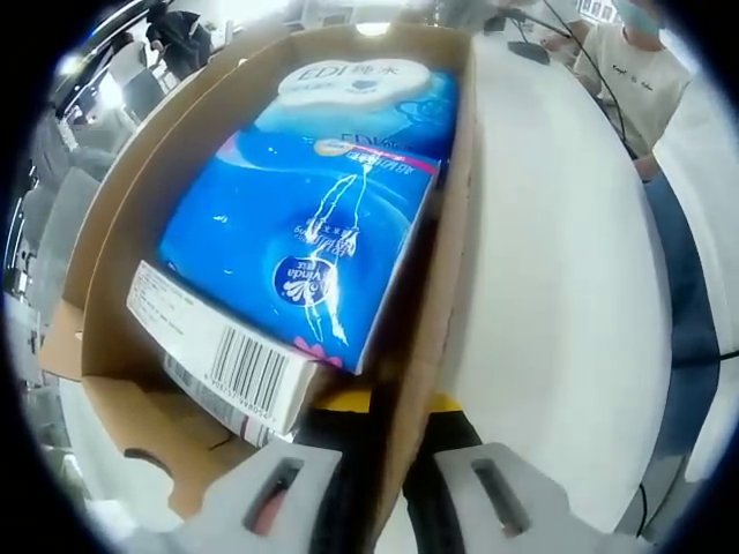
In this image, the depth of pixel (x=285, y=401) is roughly 6 cm.
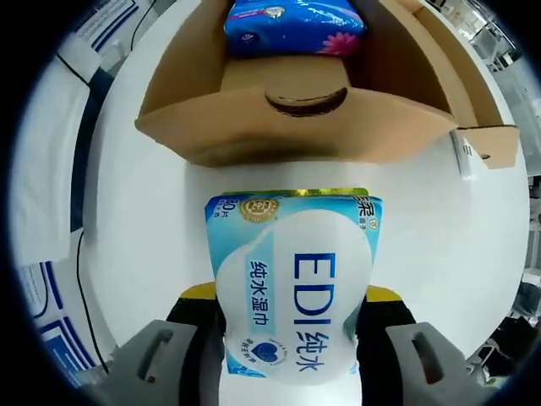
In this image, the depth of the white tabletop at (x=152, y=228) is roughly 14 cm.
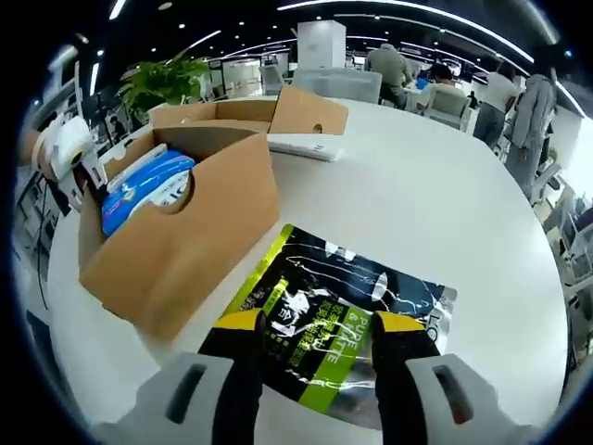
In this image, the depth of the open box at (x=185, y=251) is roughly 11 cm.
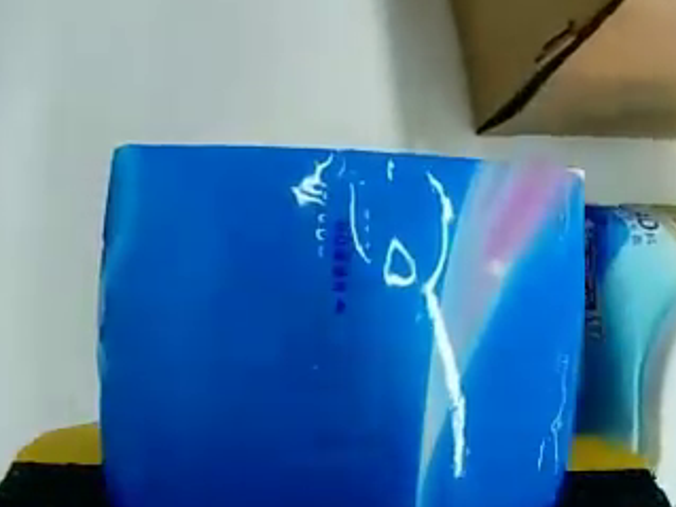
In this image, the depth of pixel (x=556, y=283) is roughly 6 cm.
